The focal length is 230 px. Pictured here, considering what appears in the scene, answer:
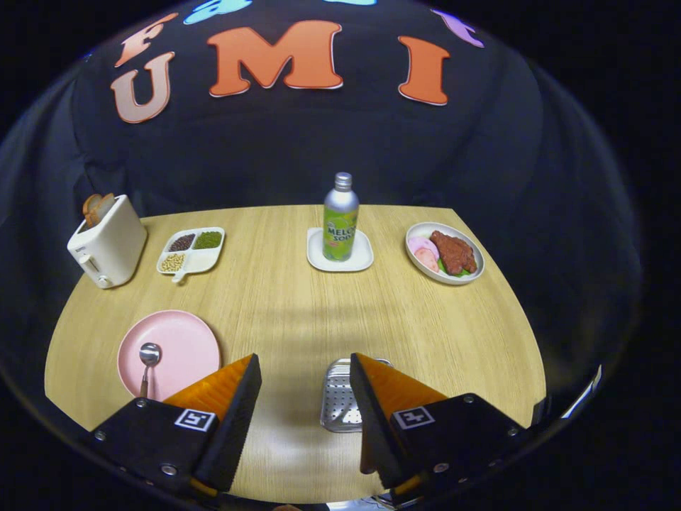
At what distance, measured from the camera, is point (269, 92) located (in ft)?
1.50

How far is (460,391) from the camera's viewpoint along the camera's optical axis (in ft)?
0.89

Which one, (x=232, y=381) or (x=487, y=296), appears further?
(x=487, y=296)

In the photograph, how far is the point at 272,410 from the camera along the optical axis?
0.789 feet

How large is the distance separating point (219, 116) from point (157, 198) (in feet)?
1.55

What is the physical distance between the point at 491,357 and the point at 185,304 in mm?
586

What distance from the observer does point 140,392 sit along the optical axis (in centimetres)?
19.2

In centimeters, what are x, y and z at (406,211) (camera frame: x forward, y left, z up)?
(66.2, -19.7, 14.7)

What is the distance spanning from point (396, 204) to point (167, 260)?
727mm

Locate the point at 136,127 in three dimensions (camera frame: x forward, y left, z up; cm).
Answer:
(42.3, 64.9, 52.1)

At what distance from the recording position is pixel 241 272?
43.9cm

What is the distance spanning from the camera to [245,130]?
538 millimetres

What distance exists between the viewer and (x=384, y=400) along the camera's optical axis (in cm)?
8.3

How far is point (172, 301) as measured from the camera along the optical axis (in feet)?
1.18

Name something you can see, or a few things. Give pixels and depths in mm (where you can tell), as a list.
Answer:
- green soda bottle (340, 218): 399 mm
- white toaster (108, 241): 289 mm
- pink plate (186, 341): 293 mm
- metal spoon (148, 364): 235 mm
- small white tray (317, 257): 481 mm
- metal cutlery holder (340, 397)

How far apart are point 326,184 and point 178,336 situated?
0.63 metres

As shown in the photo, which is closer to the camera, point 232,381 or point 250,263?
point 232,381

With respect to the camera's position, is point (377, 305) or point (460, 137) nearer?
point (377, 305)
